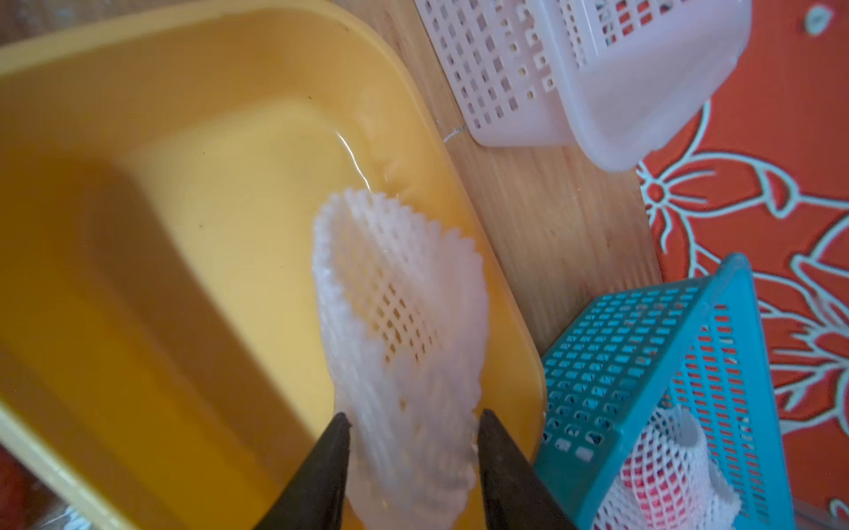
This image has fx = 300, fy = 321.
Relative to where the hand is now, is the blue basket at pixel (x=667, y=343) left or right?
From the hand's current position, the blue basket at pixel (x=667, y=343) is to the right.

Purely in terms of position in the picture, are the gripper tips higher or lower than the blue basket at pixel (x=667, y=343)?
In the picture, the gripper tips appear lower than the blue basket at pixel (x=667, y=343).

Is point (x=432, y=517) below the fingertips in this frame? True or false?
True.

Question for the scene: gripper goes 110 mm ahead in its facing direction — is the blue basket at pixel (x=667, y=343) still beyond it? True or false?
False.

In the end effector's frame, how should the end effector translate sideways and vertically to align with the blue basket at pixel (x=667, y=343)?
To center the blue basket at pixel (x=667, y=343) on the tool axis, the gripper moves 151 mm right and 35 mm down.

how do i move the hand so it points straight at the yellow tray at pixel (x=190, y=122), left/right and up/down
In the plane perpendicular to the gripper's axis, the tool must move to align with the yellow tray at pixel (x=190, y=122) by 106 mm left and 79 mm up.

